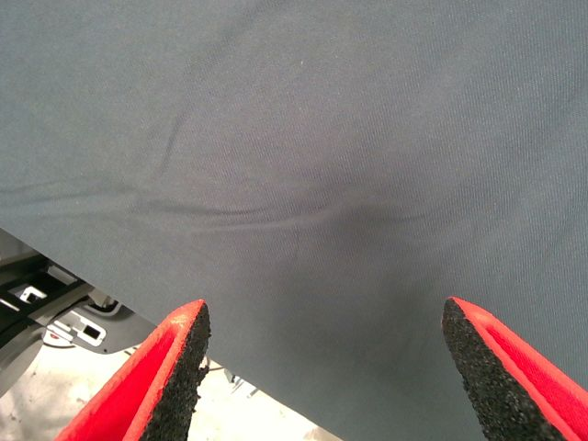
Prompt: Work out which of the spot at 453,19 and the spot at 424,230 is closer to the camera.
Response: the spot at 453,19

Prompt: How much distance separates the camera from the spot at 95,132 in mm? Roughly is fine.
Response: ~166 mm

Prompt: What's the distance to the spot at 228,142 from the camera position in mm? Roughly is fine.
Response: ~166 mm

